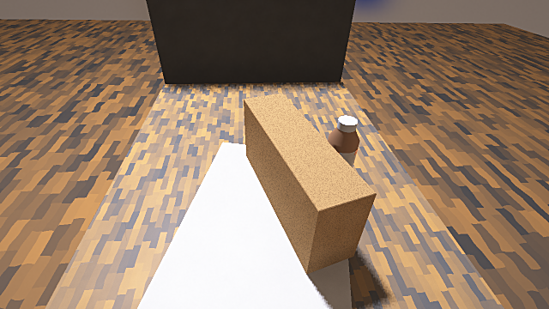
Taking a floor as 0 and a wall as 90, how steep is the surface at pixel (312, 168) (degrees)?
0 deg.

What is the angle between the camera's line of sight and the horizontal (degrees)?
38 deg.

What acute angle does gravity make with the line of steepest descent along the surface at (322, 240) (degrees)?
0 deg.

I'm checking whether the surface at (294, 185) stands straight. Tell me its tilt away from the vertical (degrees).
0 deg.

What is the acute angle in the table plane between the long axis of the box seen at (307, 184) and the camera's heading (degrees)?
23 deg.

